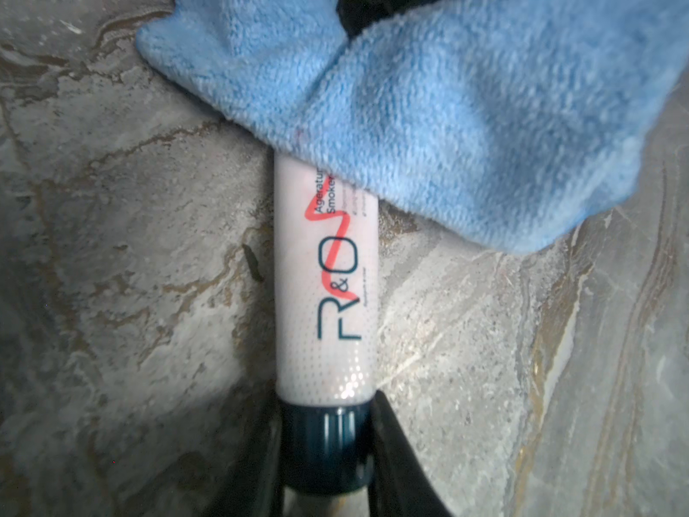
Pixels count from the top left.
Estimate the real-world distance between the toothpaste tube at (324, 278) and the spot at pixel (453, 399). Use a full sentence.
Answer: The actual distance between the toothpaste tube at (324, 278) and the spot at pixel (453, 399) is close to 74 millimeters.
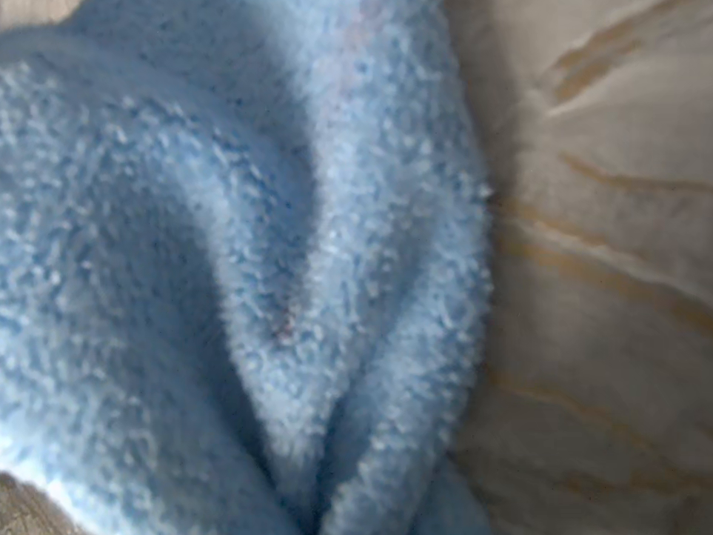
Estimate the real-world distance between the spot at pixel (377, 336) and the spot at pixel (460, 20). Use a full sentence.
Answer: The actual distance between the spot at pixel (377, 336) and the spot at pixel (460, 20) is close to 45 millimeters.
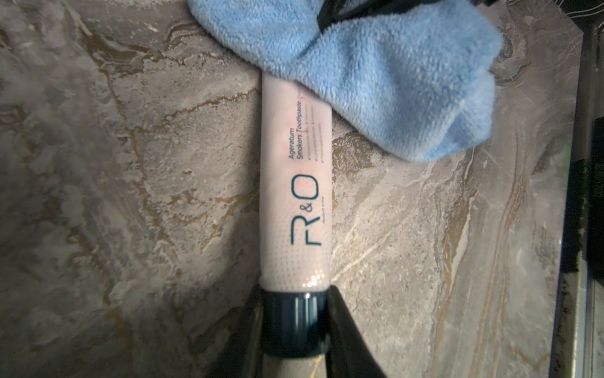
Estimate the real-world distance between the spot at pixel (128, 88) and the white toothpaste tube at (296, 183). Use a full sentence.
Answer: The actual distance between the spot at pixel (128, 88) and the white toothpaste tube at (296, 183) is close to 100 millimeters.
